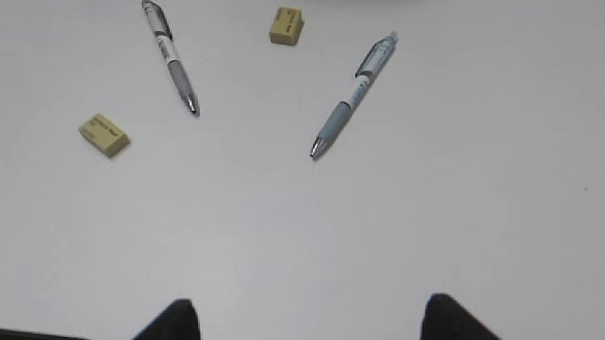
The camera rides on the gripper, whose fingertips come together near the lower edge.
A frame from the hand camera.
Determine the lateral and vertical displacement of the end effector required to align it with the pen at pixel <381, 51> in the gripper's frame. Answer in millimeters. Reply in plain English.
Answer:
Aligning the claw with the pen at pixel <381, 51> in the tool frame takes 64 mm right and 32 mm up.
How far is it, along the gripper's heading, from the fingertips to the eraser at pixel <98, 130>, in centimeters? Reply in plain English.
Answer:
Along the tool axis, the eraser at pixel <98, 130> sits beyond the tool tip by 29.0 cm.
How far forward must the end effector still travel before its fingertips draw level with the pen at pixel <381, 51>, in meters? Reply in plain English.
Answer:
The fingertips would draw level with the pen at pixel <381, 51> after a forward move of 0.348 m.
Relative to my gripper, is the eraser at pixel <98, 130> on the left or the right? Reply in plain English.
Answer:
The eraser at pixel <98, 130> is positioned to the gripper's left.
